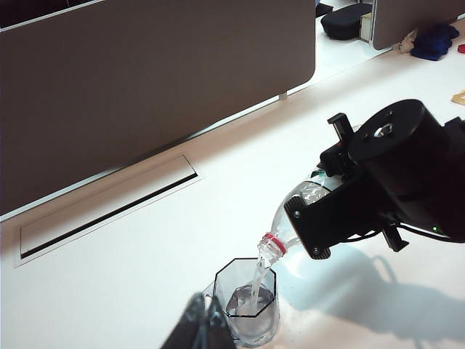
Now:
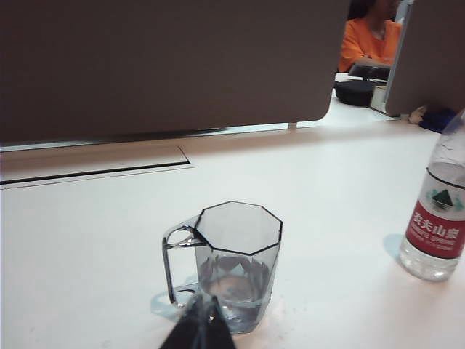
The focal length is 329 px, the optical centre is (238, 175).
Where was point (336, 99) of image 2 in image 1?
[325, 35]
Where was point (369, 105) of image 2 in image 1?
[359, 36]
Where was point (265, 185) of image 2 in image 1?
[265, 184]
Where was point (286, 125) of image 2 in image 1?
[277, 97]
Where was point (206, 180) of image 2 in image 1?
[215, 192]
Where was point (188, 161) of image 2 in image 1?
[195, 173]
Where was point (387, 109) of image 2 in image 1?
[375, 46]
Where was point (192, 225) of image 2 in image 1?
[210, 293]
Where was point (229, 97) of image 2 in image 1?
[216, 95]
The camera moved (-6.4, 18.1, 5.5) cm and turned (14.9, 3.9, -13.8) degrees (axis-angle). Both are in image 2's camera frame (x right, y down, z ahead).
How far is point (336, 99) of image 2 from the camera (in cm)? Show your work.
In image 1: (325, 35)
Lens distortion: small
Without the rotation = (325, 35) rotated by (-14.9, -3.9, 13.8) degrees = (315, 148)
Shift in y = 148 - 99 = 49 px
Pixels from centre = 148 - 175 = -27 px
Depth = (focal length · move down - pixels from centre · move ahead) / shift = (329 · 18.1 - (-27) · 5.5) / 49 = (5954.9 - (-148.5)) / 49 = 6103.4 / 49 = 124.6 cm
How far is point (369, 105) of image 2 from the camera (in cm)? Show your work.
In image 1: (359, 36)
Lens distortion: small
Without the rotation = (359, 36) rotated by (-14.9, -3.9, 13.8) degrees = (345, 157)
Shift in y = 157 - 105 = 52 px
Pixels from centre = 157 - 175 = -18 px
Depth = (focal length · move down - pixels from centre · move ahead) / shift = (329 · 18.1 - (-18) · 5.5) / 52 = (5954.9 - (-99)) / 52 = 6053.9 / 52 = 116.4 cm
